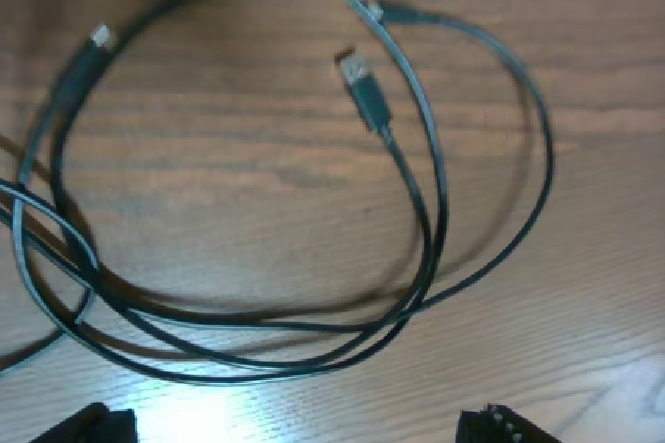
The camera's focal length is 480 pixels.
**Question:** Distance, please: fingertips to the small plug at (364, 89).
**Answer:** About 0.200 metres straight-line.

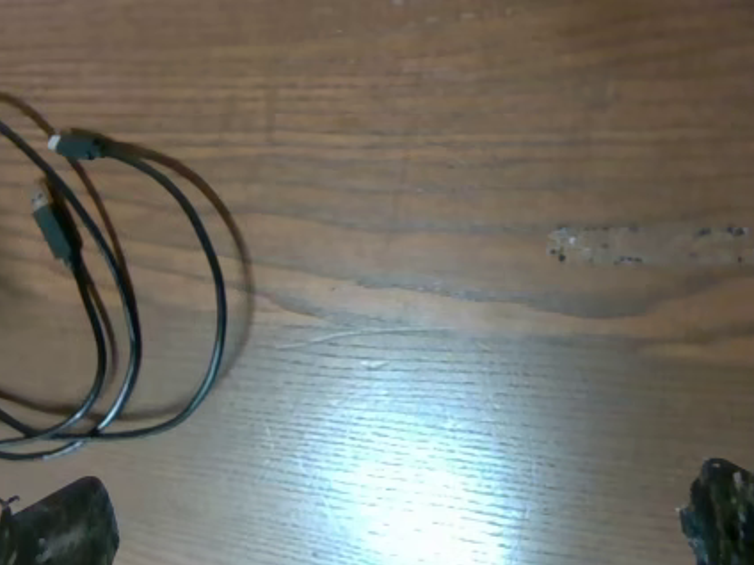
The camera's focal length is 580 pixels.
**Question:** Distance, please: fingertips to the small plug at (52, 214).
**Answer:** About 0.286 metres straight-line.

